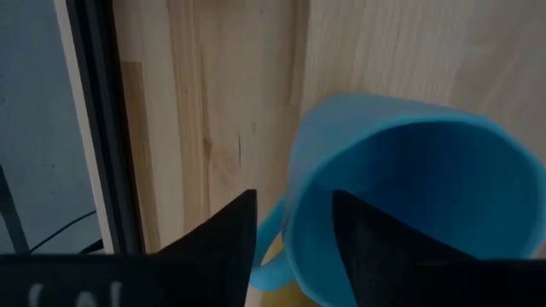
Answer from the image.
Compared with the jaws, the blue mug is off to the right.
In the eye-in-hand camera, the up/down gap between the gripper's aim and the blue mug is 1.0 centimeters up.
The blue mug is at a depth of 10.8 centimeters.
